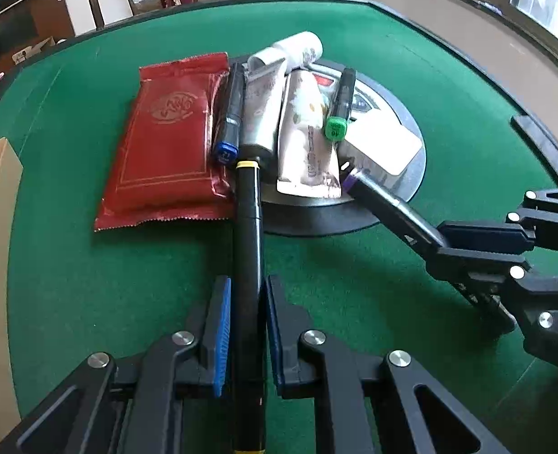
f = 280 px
measured distance the spot at pixel (x=169, y=344) to the spot at pixel (x=132, y=347) (centimeters) = 7
the spot at pixel (x=369, y=373) depth value (centimeters) = 7
the spot at pixel (x=298, y=147) depth (from camera) (centimeters) = 16
deeper of the spot at pixel (x=236, y=41) and the spot at pixel (x=401, y=93) = spot at pixel (x=236, y=41)
